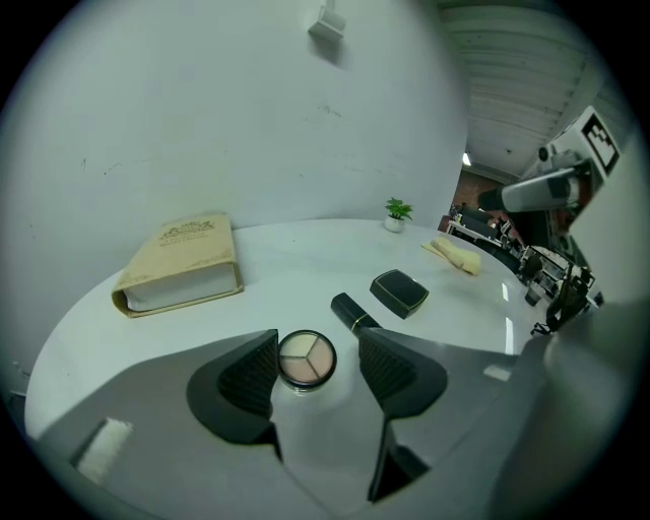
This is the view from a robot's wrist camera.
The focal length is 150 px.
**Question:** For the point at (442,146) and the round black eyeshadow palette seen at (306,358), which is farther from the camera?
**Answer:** The point at (442,146).

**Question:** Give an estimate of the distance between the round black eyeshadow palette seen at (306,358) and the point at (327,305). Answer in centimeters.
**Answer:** 9.6 cm.

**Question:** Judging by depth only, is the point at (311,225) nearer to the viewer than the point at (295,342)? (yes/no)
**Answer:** No.

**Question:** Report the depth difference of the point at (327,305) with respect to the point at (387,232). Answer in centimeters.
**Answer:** -26.5 cm.

